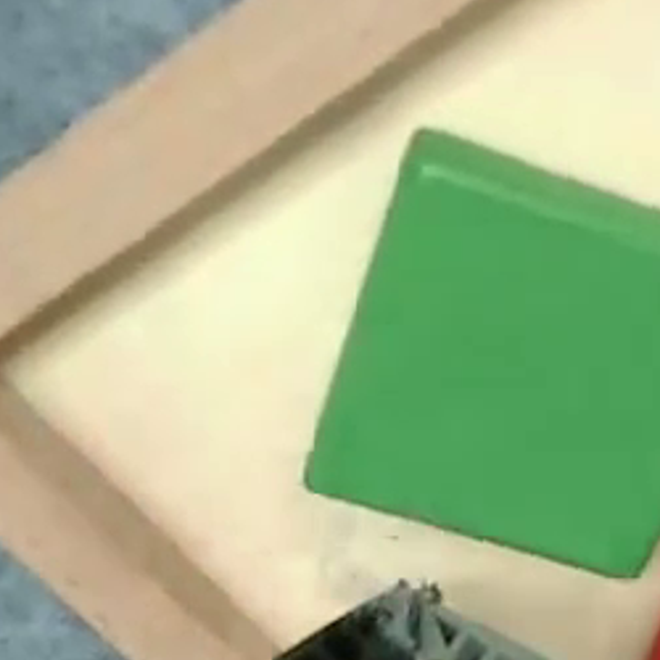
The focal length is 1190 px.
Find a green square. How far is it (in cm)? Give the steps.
Pixel: (555, 344)
Opposite edges: (493, 538), (609, 193)
Size in the image = sqrt((609 - 493)**2 + (538 - 193)**2) = 364 px
Physical size ~ 3.5 cm
Depth = focal length * physical size / size in the image = 1190 * 3.5 / 364 = 11.4 cm
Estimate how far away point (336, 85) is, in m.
0.09
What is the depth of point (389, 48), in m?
0.09
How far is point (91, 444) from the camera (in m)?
0.12
